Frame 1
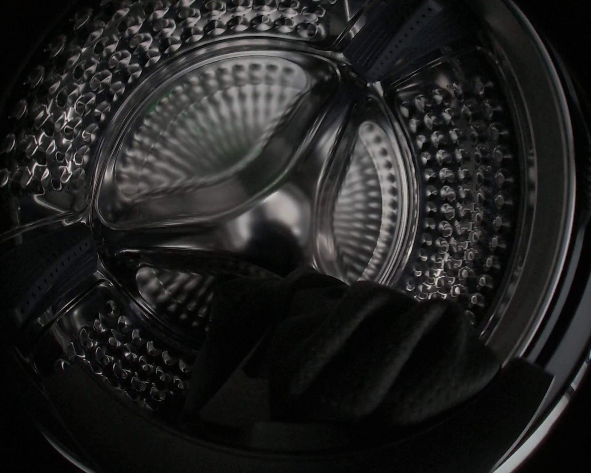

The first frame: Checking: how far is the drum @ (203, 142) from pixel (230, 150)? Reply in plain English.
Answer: A straight line from the drum @ (203, 142) to pixel (230, 150) would be 3.6 centimetres long.
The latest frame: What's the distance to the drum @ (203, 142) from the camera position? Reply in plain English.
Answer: From where the picture was taken, the drum @ (203, 142) is about 14.6 centimetres away.
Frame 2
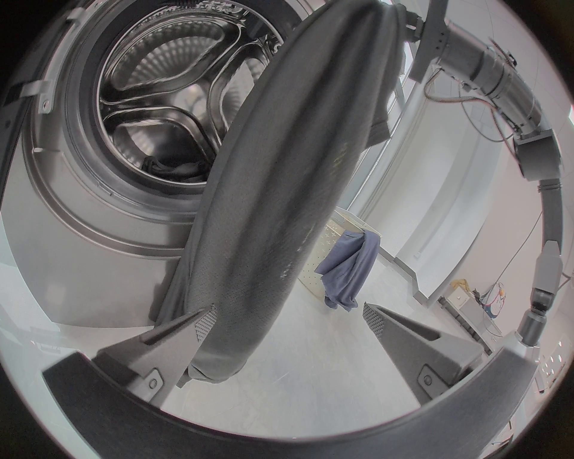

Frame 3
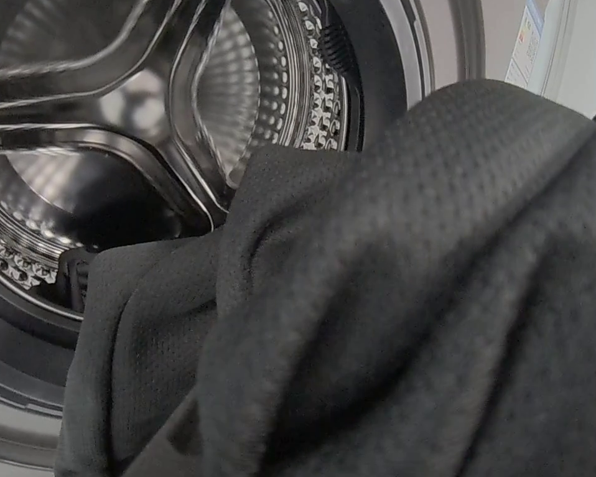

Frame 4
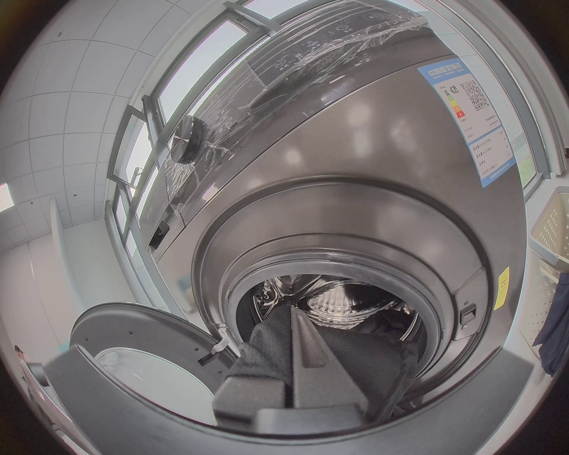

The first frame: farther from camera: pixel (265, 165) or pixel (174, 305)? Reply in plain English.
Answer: Between pixel (265, 165) and pixel (174, 305), the more distant from the lens is pixel (174, 305).
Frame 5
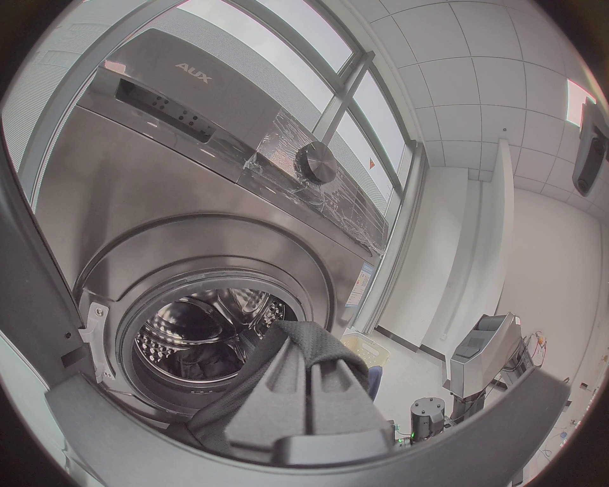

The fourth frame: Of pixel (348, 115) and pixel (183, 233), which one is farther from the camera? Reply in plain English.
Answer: Seen from the camera, of pixel (183, 233) and pixel (348, 115) the further one is pixel (183, 233).
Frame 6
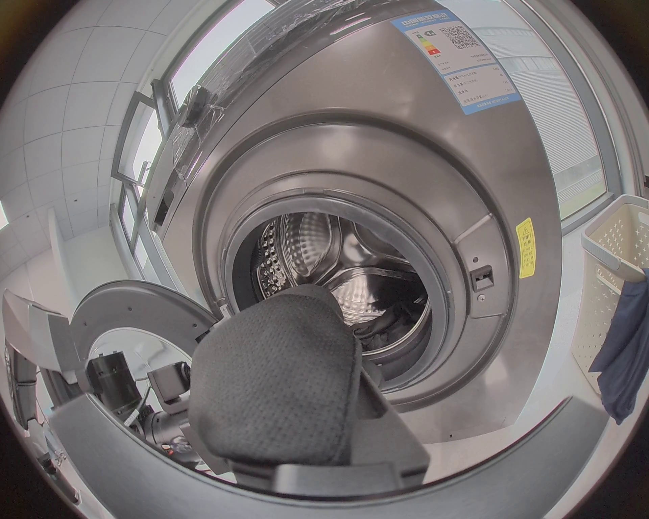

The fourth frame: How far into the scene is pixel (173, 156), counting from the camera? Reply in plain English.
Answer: The range from the camera to pixel (173, 156) is 14.9 centimetres.
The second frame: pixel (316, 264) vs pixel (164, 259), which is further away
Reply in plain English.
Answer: Between pixel (316, 264) and pixel (164, 259), the more distant from the lens is pixel (316, 264).
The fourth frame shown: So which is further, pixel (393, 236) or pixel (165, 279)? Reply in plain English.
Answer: Looking at pixel (393, 236) and pixel (165, 279), the one further back is pixel (165, 279).
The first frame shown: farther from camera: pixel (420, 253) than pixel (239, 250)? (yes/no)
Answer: Yes
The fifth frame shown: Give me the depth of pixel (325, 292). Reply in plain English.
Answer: The z-distance from the camera to pixel (325, 292) is 31.4 centimetres.
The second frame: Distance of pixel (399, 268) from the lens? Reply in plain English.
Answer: Pixel (399, 268) is at a depth of 196.3 centimetres.
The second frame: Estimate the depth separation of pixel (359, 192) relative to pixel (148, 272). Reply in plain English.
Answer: From the camera, pixel (359, 192) is more distant than pixel (148, 272) by 167.7 centimetres.
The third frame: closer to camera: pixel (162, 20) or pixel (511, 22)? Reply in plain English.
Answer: Between pixel (162, 20) and pixel (511, 22), the lens is nearest to pixel (511, 22).
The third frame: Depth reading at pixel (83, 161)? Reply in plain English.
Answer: The distance from the camera to pixel (83, 161) is 35.4 centimetres.
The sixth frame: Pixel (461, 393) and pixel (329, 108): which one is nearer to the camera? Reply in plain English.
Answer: In the depth comparison of pixel (461, 393) and pixel (329, 108), the closer one is pixel (329, 108).
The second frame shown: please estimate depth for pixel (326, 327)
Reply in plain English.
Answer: Relative to the camera, pixel (326, 327) sits at a depth of 50.4 centimetres.
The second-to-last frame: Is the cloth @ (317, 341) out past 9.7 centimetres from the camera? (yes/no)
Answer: No
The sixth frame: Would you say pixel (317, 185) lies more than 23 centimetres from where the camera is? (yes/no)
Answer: No
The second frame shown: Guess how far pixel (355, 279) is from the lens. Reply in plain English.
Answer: The z-distance from the camera to pixel (355, 279) is 51.4 centimetres.
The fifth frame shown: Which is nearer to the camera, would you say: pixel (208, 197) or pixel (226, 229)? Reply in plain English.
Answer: Of pixel (208, 197) and pixel (226, 229), nearest the camera position is pixel (208, 197).
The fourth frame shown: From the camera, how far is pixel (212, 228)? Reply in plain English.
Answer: The distance between the camera and pixel (212, 228) comes out to 18.1 centimetres.
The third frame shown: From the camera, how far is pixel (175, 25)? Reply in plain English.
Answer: The photo places pixel (175, 25) at a depth of 31.1 centimetres.
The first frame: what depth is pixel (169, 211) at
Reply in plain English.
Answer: Measured from the camera, pixel (169, 211) is 14.5 centimetres away.
